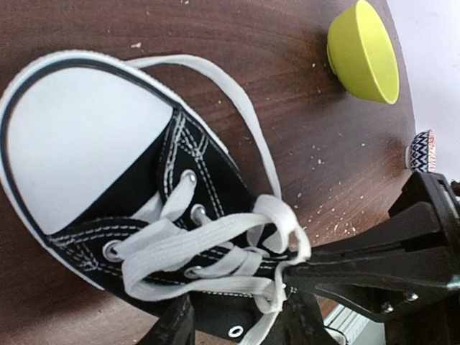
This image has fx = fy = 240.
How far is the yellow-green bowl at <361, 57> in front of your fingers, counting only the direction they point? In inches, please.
5.3 in.
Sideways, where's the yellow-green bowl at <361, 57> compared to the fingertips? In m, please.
Right: 0.104 m.
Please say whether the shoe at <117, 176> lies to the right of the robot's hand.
Nope.
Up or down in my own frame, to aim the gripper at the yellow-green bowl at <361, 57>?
Up.
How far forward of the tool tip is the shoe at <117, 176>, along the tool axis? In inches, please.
0.2 in.
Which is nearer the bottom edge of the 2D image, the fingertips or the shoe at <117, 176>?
The fingertips.
